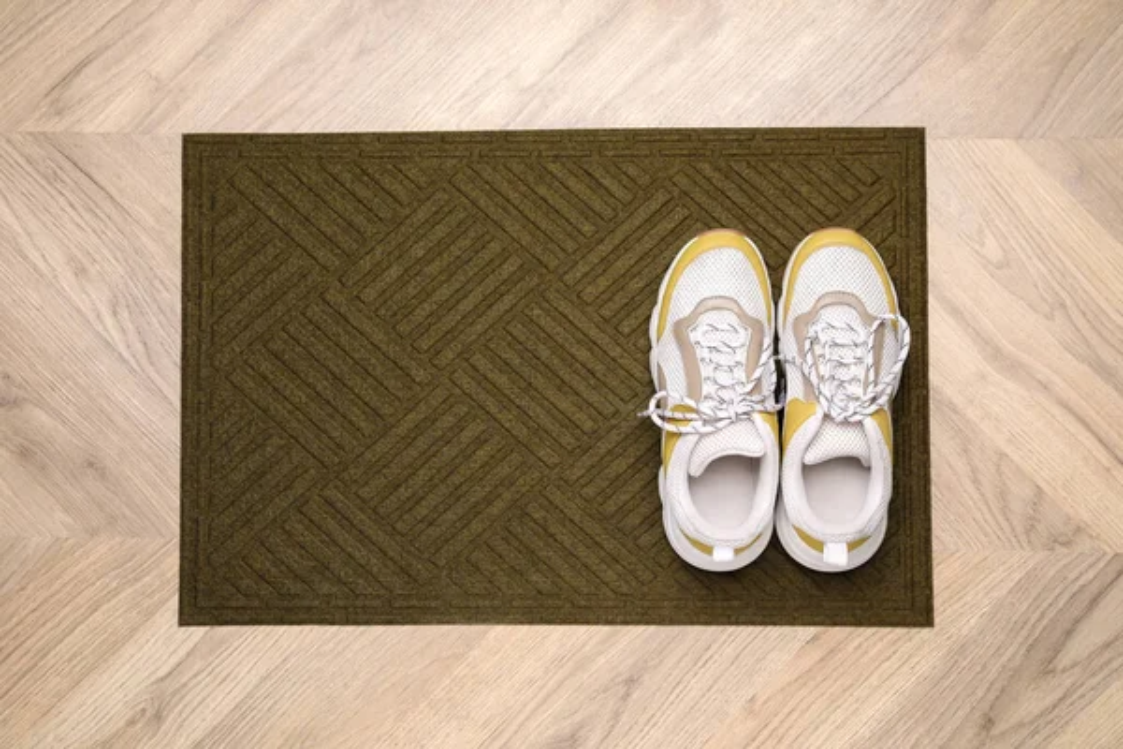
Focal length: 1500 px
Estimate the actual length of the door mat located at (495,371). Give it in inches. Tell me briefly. Estimated 24 inches.
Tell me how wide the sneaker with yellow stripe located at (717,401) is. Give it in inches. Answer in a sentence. I'd say 4 inches.
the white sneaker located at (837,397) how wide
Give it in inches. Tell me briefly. Around 3 inches across.
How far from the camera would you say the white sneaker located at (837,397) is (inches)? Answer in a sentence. It's 47 inches away.
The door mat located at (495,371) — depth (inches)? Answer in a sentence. That's 49 inches.
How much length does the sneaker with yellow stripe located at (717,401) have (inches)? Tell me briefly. 11 inches or so.
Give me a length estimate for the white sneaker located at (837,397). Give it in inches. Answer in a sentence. My estimate is 11 inches.
